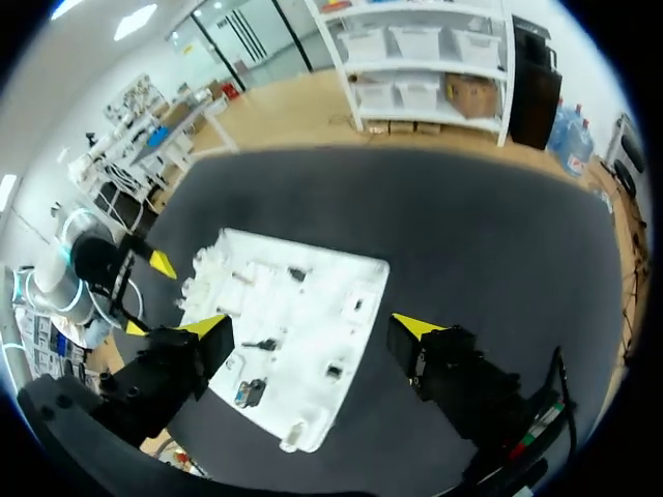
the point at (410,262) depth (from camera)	243 mm
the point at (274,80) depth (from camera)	2673 mm
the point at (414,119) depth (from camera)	1234 mm
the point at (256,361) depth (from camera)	245 mm
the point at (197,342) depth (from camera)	71 mm
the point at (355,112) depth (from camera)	1363 mm
